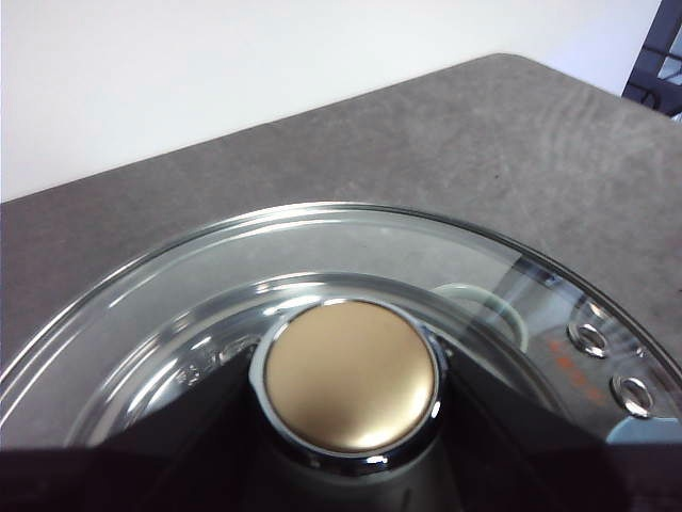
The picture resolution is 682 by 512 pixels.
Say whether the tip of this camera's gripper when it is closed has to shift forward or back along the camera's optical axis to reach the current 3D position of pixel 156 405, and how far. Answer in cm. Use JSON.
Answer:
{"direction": "forward", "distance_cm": 3.0}

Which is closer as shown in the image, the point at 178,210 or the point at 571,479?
the point at 571,479

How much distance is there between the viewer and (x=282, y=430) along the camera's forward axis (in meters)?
0.092

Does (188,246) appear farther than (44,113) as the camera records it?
No

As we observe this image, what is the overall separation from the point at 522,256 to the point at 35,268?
490mm

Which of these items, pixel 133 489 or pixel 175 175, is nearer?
pixel 133 489

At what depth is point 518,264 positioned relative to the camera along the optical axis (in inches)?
7.77

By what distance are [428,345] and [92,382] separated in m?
0.119

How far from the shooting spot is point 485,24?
86.9 centimetres

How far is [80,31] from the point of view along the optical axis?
0.508m

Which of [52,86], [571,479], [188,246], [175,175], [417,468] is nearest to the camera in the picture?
[571,479]

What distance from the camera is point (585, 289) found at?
184 mm

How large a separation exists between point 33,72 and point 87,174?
0.137 m

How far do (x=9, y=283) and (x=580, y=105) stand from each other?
2.673ft

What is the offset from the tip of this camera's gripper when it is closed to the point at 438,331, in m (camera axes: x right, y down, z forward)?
(0.035, 0.002, 0.058)

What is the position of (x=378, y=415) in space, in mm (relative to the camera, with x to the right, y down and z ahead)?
(6, 31, 94)

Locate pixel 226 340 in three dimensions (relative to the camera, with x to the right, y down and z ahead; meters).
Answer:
(-0.045, 0.031, 0.179)

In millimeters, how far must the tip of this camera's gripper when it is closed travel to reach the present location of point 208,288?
79

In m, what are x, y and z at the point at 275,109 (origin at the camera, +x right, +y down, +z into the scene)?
(-0.108, -0.218, 0.717)

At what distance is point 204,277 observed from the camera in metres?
0.190

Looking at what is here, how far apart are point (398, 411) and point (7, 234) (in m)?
0.584

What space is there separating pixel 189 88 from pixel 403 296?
53.4 centimetres

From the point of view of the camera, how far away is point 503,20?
891 millimetres

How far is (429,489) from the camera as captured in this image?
0.107 m

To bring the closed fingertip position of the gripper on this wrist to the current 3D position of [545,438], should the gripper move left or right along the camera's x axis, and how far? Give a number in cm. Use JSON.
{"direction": "right", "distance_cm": 3.3}

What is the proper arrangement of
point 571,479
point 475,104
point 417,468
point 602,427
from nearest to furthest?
point 571,479 < point 417,468 < point 602,427 < point 475,104

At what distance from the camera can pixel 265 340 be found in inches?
4.24
